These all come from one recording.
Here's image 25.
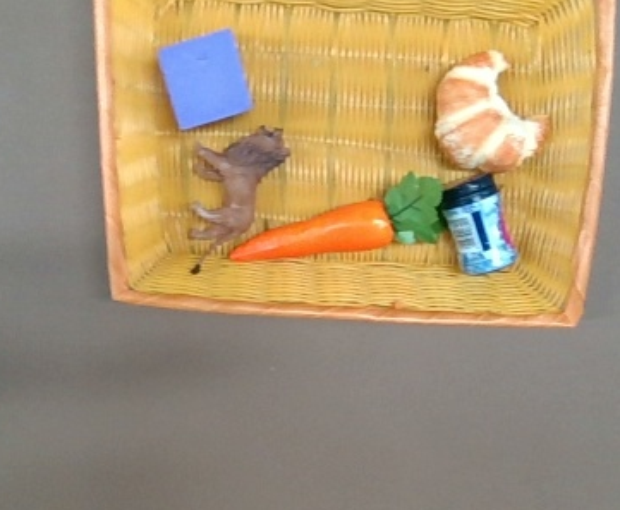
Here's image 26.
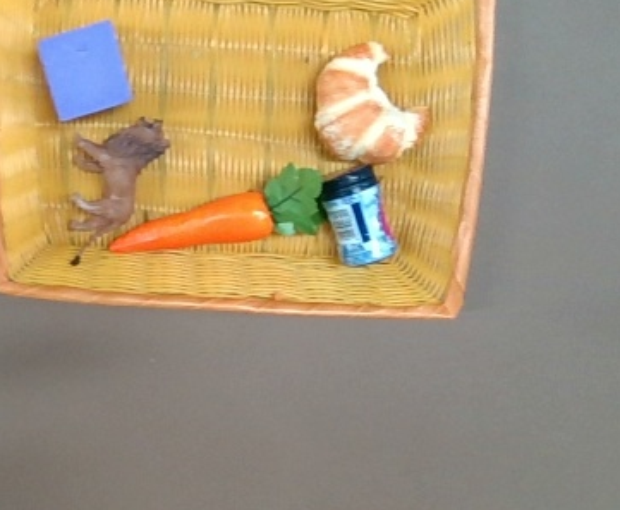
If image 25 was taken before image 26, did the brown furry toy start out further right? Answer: yes
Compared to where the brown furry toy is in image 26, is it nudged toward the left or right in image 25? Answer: right
